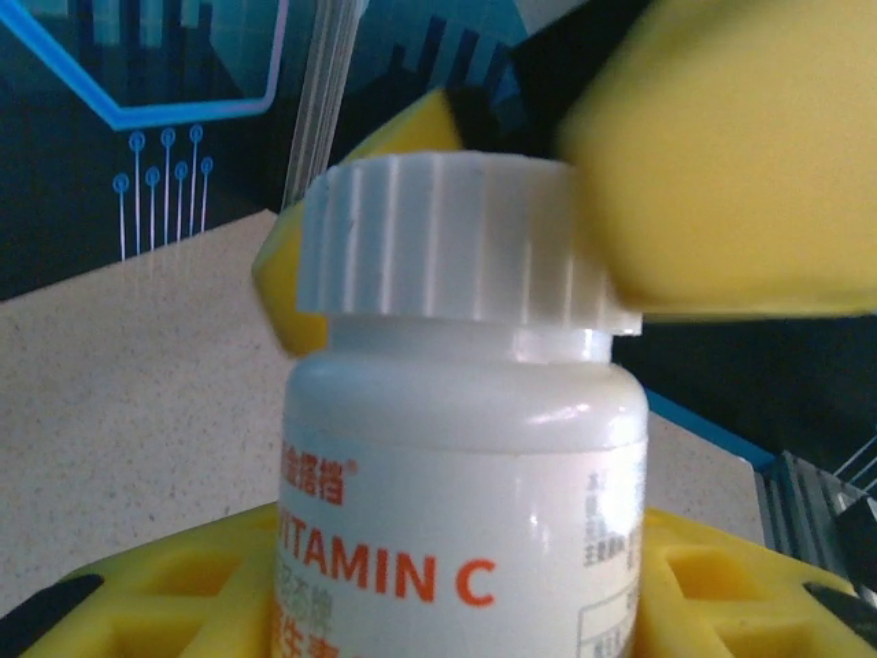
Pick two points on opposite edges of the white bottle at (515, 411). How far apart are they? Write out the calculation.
Real size: about 3.7 cm
Edges: (287, 401), (645, 417)
Size in pixels = sqrt((645 - 287)^2 + (417 - 401)^2) = 358 px
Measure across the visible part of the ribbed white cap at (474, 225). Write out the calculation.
Real size: about 1.4 cm
Edges: (468, 319), (479, 154)
Size in pixels = sqrt((479 - 468)^2 + (319 - 154)^2) = 165 px
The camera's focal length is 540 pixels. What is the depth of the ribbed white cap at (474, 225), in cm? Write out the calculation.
Distance = focal length * real size / size in pixels = 540 * 1.4 / 165 = 4.6 cm
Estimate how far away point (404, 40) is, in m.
0.641
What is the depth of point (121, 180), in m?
0.509
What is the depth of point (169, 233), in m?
0.598
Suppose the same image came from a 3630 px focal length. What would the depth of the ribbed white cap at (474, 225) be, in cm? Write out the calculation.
Distance = focal length * real size / size in pixels = 3630 * 1.4 / 165 = 30.8 cm
